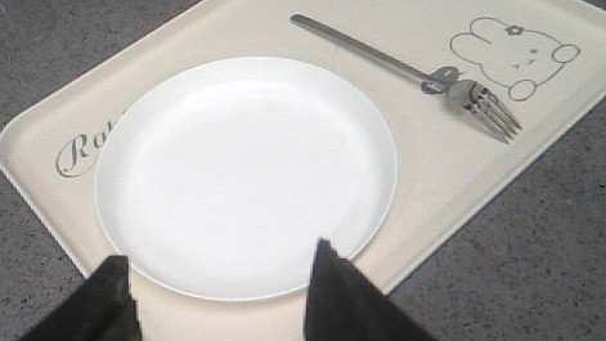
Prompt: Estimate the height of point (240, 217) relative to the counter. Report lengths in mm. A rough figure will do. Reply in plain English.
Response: Its height is 0 millimetres.

